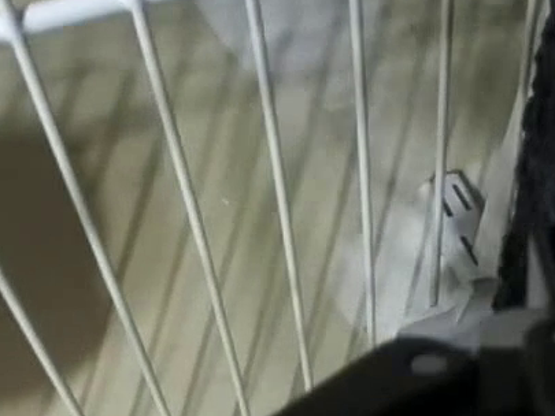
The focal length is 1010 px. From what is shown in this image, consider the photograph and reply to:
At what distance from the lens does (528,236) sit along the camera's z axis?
165 mm

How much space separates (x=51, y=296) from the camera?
53.5cm

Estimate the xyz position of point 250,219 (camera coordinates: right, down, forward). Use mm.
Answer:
(-14, 6, 557)

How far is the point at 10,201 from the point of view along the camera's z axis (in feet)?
1.86

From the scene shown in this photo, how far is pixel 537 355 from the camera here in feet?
0.40

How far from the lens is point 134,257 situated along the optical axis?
1.787 ft

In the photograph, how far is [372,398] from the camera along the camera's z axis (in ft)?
0.37

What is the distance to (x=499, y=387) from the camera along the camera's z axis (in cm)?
12.3

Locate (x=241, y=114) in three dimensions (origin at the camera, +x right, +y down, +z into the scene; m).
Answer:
(-0.020, -0.055, 0.592)

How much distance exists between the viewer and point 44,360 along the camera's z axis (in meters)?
0.31

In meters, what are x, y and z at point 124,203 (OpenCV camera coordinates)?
(-0.081, -0.003, 0.563)

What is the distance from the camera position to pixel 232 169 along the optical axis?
22.65 inches
